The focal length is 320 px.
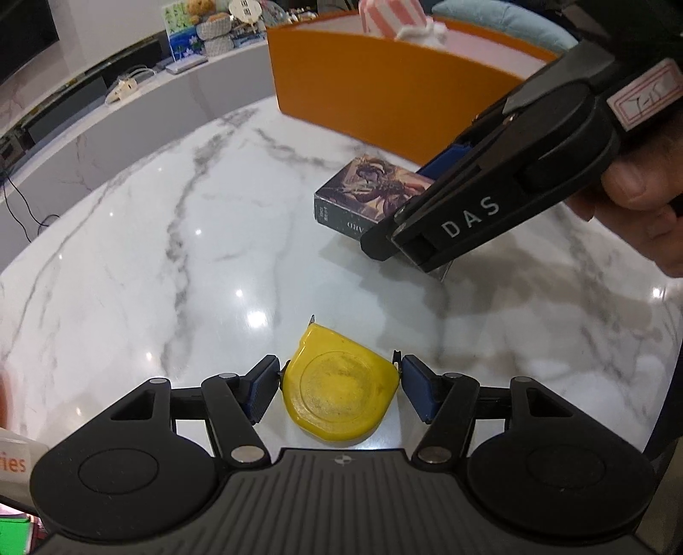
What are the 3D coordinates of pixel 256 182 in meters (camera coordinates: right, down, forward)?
(-0.082, -0.097, 0.286)

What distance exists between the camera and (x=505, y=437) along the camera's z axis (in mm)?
61

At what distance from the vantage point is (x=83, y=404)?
0.17 m

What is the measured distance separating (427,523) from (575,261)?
0.26 m

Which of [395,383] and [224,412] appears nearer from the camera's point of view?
[224,412]

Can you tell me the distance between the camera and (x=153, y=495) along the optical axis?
0.137 ft

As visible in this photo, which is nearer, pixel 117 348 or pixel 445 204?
pixel 445 204

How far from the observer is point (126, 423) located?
62mm

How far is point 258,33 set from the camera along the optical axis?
3.358 ft

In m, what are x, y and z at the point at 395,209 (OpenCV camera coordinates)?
(0.029, -0.041, 0.169)

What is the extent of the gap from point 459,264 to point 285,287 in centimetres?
12.6

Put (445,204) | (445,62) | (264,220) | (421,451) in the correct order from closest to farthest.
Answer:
(421,451) → (445,204) → (445,62) → (264,220)

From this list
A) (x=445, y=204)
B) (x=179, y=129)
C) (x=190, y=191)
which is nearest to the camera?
(x=445, y=204)

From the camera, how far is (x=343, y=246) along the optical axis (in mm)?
236

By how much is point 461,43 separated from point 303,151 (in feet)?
0.92

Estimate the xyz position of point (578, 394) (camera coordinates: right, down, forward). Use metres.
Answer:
(0.158, 0.073, 0.159)

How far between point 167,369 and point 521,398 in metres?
0.20

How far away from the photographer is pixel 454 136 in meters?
0.24

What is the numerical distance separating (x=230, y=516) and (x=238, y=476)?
1.2 cm

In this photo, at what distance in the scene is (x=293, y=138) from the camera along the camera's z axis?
0.33m

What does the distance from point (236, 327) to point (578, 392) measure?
236 mm

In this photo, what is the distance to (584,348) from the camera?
0.578 ft
